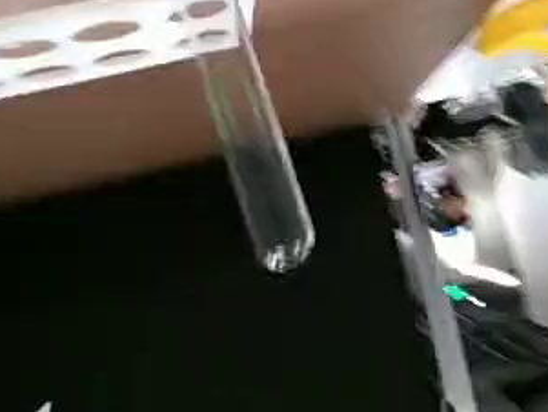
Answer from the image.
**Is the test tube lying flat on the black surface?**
No, it isn't.

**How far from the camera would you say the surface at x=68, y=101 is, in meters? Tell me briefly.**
Close to 0.698 m.

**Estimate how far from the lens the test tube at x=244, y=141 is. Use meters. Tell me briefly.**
It's roughly 0.228 m from the lens.

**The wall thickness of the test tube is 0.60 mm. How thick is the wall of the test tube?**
The wall of the test tube is 0.60 mm thick.

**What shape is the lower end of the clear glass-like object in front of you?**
Its lower end is rounded, like a small dome.

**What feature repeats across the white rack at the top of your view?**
The white rack has rows of round holes in it.

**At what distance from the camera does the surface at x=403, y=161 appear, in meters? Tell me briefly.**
It's 1.345 m away.

